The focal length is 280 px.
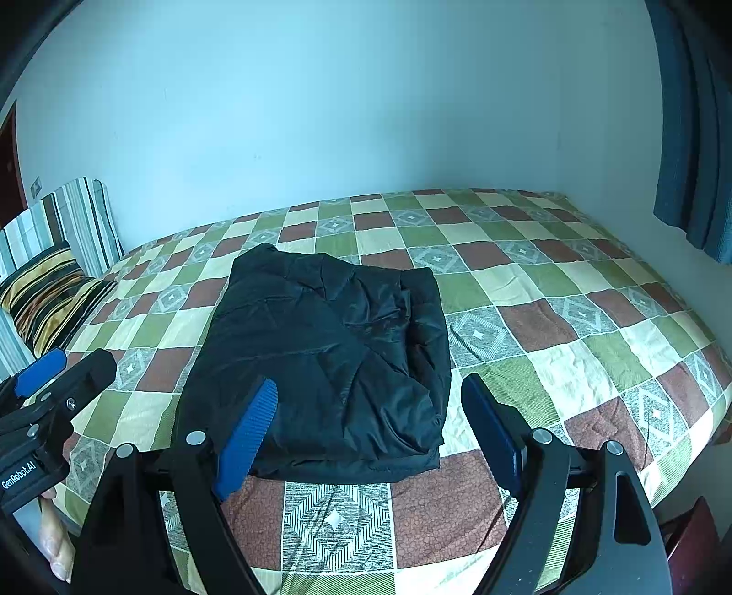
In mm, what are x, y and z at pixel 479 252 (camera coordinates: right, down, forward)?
(232, -100, 534)

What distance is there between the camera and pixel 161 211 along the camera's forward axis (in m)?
0.773

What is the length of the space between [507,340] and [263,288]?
32.7 cm

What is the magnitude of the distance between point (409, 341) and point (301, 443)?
0.145 m

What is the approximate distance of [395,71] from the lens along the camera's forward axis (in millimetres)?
574

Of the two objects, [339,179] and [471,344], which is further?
[339,179]

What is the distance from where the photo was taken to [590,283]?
1.358 feet

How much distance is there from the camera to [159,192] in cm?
72.8

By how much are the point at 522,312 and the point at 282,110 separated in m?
0.766

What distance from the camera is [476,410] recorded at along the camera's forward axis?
93mm

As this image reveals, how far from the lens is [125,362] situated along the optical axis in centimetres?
36.5

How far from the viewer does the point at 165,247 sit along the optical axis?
29.57 inches

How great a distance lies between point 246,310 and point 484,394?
282 mm

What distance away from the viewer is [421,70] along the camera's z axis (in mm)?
570

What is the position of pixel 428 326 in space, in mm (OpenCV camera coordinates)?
(67, 26, 292)

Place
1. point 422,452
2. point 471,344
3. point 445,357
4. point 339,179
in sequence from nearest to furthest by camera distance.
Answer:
point 422,452 → point 445,357 → point 471,344 → point 339,179

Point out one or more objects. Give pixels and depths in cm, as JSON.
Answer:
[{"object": "jacket", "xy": [330, 357], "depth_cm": 24.1}]

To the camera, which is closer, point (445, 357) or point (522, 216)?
point (445, 357)
